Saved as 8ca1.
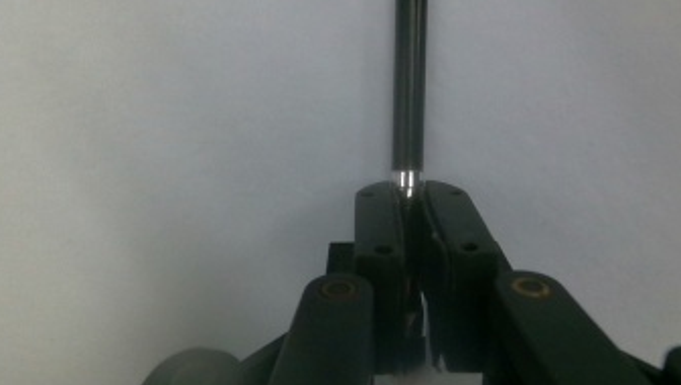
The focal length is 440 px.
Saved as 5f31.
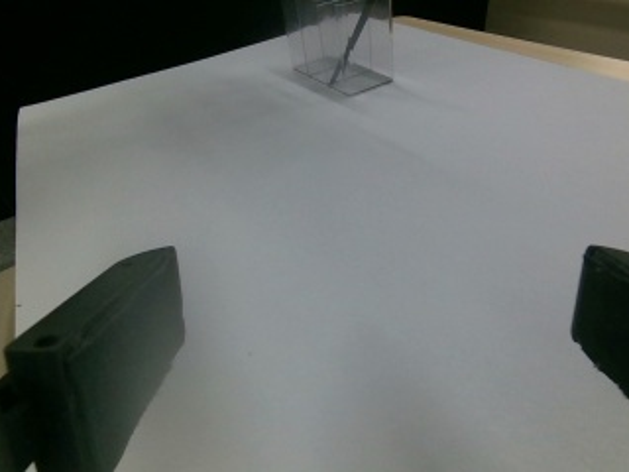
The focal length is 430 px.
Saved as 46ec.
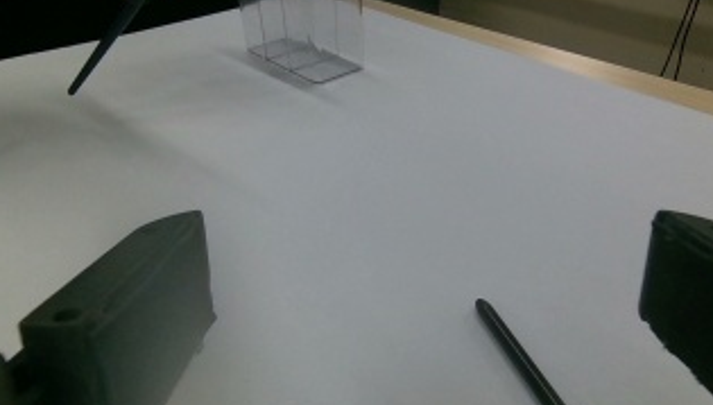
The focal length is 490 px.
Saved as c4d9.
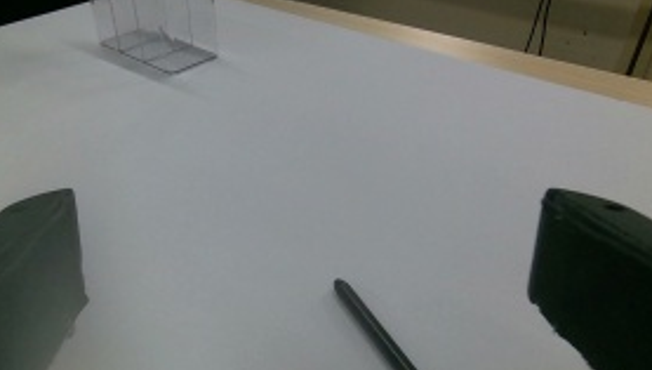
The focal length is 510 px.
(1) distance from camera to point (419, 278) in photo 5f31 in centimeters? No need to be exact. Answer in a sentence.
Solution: The estimated depth of point (419, 278) in photo 5f31 from the camera is 22 centimetres.
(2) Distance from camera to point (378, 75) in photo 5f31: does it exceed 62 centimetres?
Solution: No.
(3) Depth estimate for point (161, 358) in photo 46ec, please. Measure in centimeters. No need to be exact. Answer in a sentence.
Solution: By my estimate, point (161, 358) in photo 46ec is 8 centimetres from the camera.
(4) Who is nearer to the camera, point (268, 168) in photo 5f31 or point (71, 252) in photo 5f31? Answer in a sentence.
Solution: Depth-wise, of point (268, 168) in photo 5f31 and point (71, 252) in photo 5f31, the nearer is point (71, 252) in photo 5f31.
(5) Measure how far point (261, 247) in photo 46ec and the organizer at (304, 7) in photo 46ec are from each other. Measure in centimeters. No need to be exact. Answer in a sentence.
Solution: As the crow flies, point (261, 247) in photo 46ec to the organizer at (304, 7) in photo 46ec is 23 centimetres.
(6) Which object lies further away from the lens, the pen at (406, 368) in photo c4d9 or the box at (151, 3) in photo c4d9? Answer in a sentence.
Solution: Of the pen at (406, 368) in photo c4d9 and the box at (151, 3) in photo c4d9, the one with the larger depth is the box.
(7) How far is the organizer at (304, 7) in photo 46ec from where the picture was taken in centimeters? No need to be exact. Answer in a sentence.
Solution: The camera is separated from the organizer at (304, 7) in photo 46ec by 41 centimetres.
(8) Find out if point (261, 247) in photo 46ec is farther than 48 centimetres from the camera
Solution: No.
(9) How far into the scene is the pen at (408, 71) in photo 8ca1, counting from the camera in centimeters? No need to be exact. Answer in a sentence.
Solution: Measured from the camera, the pen at (408, 71) in photo 8ca1 is 10 centimetres away.
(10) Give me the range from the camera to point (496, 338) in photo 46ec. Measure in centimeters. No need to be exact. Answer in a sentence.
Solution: The photo places point (496, 338) in photo 46ec at a depth of 22 centimetres.
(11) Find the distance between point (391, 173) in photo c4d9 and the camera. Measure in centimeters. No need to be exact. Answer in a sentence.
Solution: The camera is separated from point (391, 173) in photo c4d9 by 33 centimetres.
